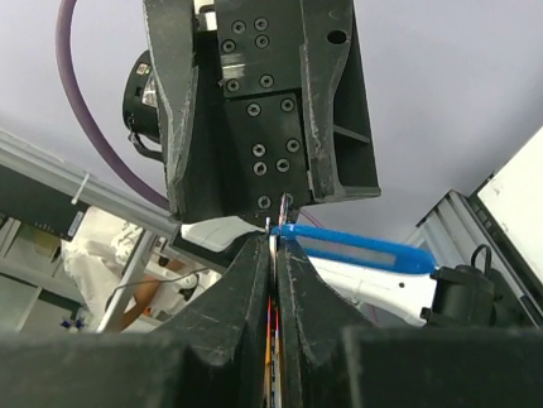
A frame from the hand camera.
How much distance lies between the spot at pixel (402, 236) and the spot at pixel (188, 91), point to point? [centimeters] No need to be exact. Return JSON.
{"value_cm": 78}

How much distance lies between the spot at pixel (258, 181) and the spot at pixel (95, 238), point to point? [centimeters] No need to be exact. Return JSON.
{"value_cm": 142}

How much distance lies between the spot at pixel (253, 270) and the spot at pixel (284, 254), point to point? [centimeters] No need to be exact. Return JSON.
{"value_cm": 2}

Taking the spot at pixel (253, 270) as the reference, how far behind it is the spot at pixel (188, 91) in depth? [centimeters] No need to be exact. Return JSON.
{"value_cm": 7}

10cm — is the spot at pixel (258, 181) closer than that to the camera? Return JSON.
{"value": false}

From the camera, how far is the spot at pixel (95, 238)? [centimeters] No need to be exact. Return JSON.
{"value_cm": 153}

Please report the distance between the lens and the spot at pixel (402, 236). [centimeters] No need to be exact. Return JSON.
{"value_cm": 91}

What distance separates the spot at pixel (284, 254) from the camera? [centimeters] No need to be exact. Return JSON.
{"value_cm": 13}

